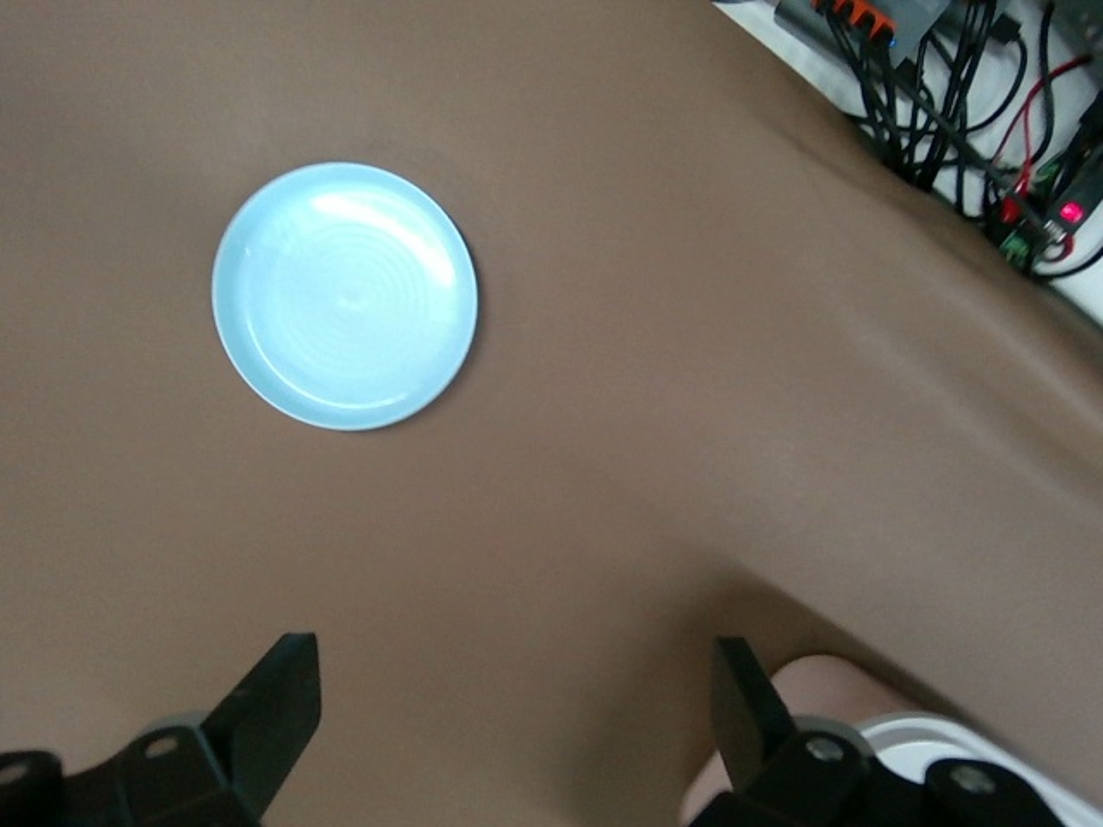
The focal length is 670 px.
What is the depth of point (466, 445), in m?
0.502
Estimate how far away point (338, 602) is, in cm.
51.2
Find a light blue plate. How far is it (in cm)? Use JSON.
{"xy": [347, 297], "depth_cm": 48.0}
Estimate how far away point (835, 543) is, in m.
0.519
